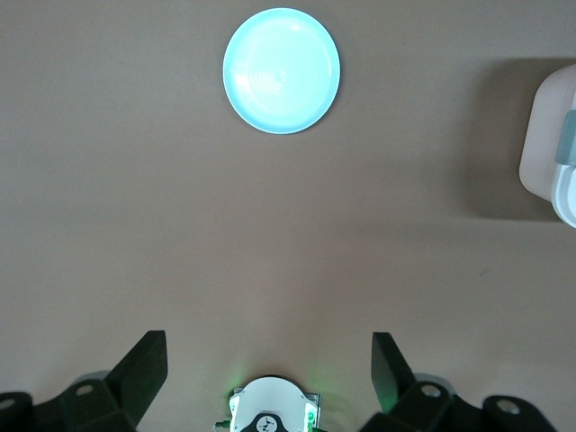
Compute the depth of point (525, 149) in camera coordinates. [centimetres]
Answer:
Around 55.2 cm
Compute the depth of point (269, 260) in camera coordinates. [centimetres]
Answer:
Around 65.9 cm
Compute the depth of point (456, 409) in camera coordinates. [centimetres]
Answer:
Around 10.1 cm
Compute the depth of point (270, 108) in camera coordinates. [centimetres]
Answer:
Around 57.5 cm
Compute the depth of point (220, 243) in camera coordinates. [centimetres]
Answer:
Around 65.6 cm
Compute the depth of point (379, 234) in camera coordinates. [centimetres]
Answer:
Around 62.9 cm
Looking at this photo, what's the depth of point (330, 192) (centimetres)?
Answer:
Around 61.4 cm
